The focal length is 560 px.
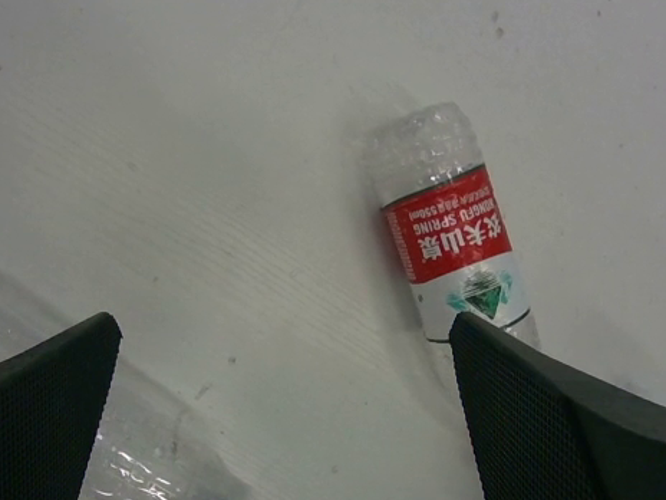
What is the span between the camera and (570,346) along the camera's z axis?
407mm

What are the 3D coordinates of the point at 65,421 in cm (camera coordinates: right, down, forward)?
(-5.8, 3.7, 11.7)

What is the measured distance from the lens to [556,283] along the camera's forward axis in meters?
0.404

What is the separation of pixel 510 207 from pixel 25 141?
0.300m

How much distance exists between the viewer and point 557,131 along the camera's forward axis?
410 millimetres

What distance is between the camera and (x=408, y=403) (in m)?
0.352

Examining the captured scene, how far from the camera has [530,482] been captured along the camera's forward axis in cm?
9.8

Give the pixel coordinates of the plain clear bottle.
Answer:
(149, 473)

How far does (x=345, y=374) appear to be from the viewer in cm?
33.5

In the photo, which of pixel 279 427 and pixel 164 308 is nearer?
pixel 164 308

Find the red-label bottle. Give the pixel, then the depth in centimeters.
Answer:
(444, 234), 30.3 centimeters

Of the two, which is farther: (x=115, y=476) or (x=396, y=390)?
(x=396, y=390)

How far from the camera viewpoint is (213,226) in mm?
308

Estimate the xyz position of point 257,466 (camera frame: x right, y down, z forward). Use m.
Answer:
(-0.043, 0.122, 0.311)

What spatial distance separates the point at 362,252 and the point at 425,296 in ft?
0.164

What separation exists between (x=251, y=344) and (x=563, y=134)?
271 millimetres

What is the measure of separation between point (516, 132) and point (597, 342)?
0.544 ft

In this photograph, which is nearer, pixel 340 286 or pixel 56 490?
pixel 56 490

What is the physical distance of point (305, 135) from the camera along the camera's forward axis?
332mm
